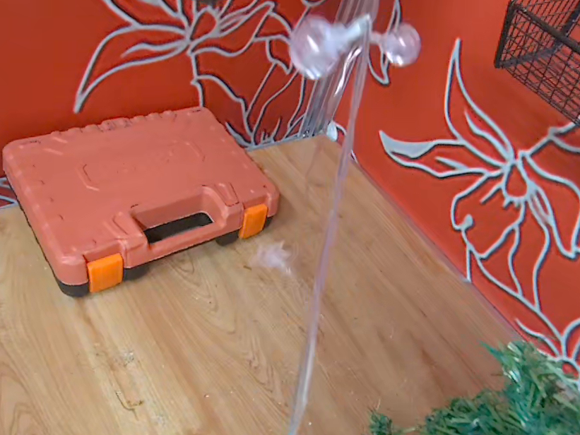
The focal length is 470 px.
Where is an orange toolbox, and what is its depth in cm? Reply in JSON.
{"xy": [126, 190], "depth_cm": 52.2}
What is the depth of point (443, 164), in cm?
66.2
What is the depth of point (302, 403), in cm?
47.9
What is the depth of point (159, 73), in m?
0.59
